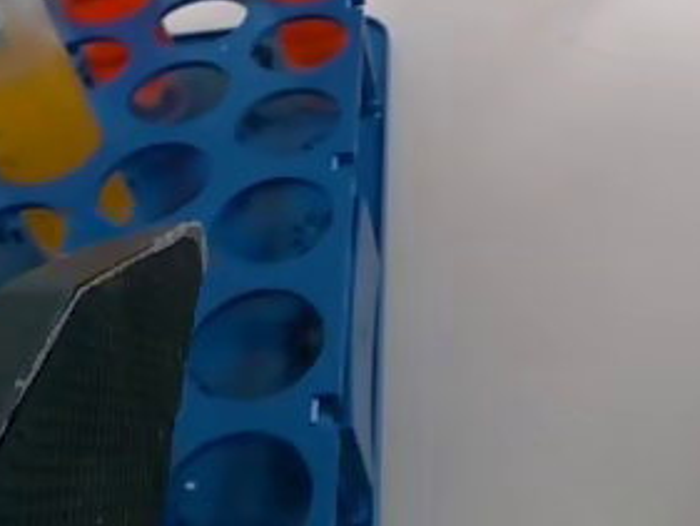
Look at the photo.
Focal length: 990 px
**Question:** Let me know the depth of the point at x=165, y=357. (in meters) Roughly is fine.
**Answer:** Roughly 0.09 m from the viewpoint.

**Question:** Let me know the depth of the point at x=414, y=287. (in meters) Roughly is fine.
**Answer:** Roughly 0.26 m from the viewpoint.

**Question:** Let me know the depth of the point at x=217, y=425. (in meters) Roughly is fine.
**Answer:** Roughly 0.19 m from the viewpoint.

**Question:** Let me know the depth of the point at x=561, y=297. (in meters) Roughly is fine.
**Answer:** Roughly 0.25 m from the viewpoint.

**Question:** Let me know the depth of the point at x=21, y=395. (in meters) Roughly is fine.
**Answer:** Roughly 0.07 m from the viewpoint.

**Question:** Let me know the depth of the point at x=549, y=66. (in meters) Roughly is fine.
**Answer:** Roughly 0.32 m from the viewpoint.

